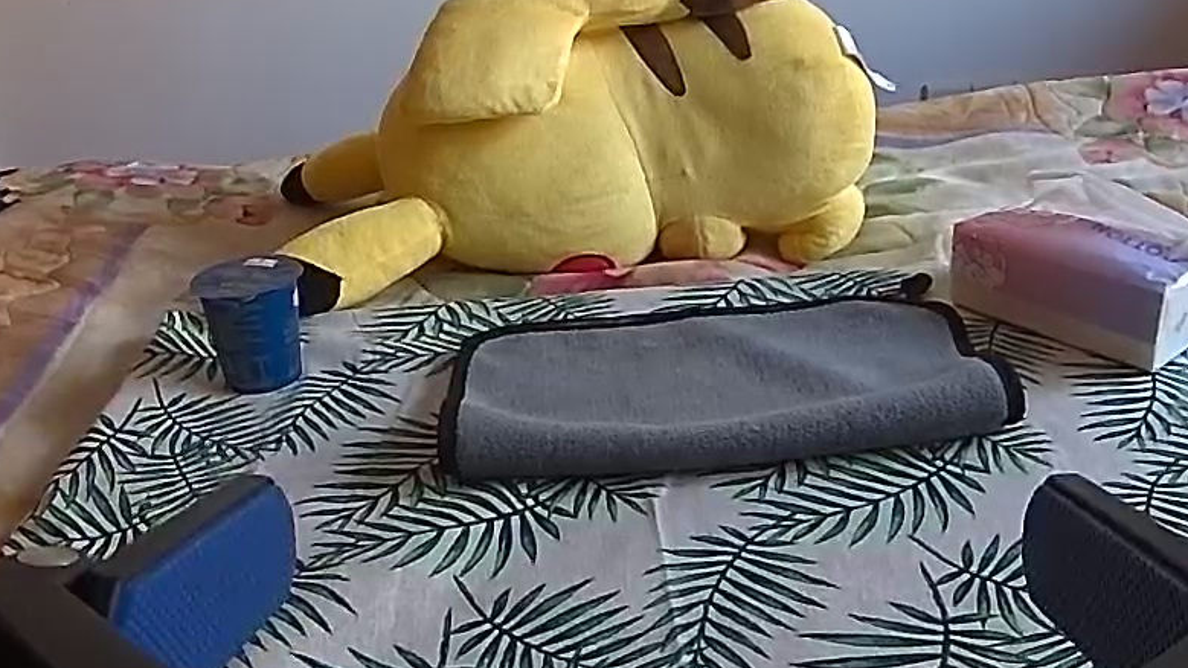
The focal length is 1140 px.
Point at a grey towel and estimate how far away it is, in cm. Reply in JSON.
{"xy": [728, 388], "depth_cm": 60.6}
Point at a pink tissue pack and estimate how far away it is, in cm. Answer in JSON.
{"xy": [1133, 298], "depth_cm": 61.1}
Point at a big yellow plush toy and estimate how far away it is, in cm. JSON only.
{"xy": [626, 119], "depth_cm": 85.2}
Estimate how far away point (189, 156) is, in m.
1.893
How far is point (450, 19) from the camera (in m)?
0.823
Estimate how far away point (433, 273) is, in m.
0.835
